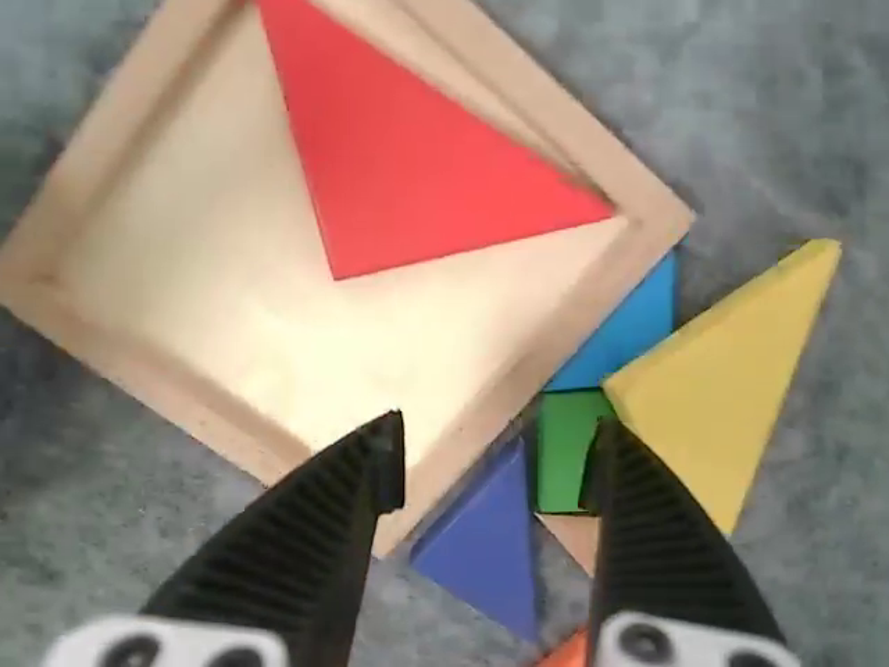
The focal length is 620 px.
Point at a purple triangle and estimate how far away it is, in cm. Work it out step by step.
Location: (486, 544)
Opposite edges: (418, 539), (534, 535)
Apparent size = sqrt((534 - 418)**2 + (539 - 535)**2) = 116 px
True size ~ 3.3 cm
Depth = focal length * true size / apparent size = 620 * 3.3 / 116 = 17.6 cm
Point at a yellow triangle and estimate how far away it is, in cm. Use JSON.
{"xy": [723, 377], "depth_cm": 15.4}
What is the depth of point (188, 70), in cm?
13.8
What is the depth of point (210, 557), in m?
0.09
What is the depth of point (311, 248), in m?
0.15
